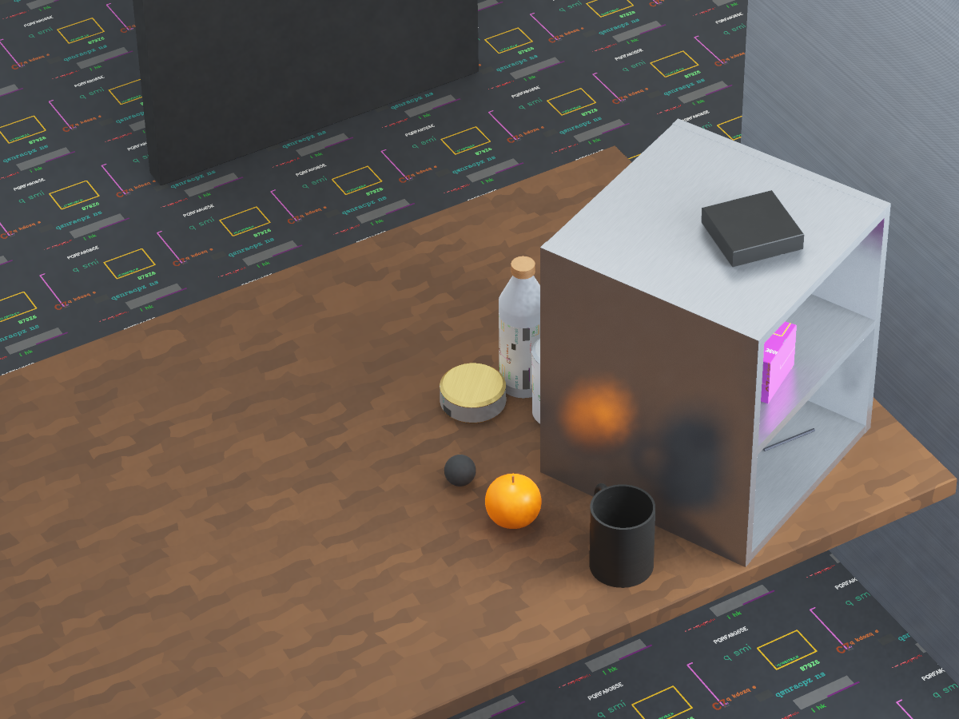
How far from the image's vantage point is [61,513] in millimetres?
4070

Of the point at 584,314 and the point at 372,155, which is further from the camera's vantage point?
the point at 372,155

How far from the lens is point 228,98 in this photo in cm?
563.8

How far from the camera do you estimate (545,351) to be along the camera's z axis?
156.62 inches

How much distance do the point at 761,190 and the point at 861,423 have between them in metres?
0.38

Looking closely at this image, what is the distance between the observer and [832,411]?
13.696ft

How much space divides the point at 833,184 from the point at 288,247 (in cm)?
175.6

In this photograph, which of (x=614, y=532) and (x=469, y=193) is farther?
(x=469, y=193)

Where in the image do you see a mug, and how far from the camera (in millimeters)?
(622, 535), 3902 millimeters

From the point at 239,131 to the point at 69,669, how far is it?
1.98 metres

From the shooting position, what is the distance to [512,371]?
13.763 feet

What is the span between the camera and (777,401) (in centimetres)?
392.9

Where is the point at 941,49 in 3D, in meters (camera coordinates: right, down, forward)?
(0.595, -0.399, 4.209)

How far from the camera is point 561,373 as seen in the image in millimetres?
3983

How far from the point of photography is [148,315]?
541.6 cm

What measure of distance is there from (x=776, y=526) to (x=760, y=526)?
0.066 ft

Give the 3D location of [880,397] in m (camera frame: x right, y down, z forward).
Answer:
(0.572, 0.054, 4.673)
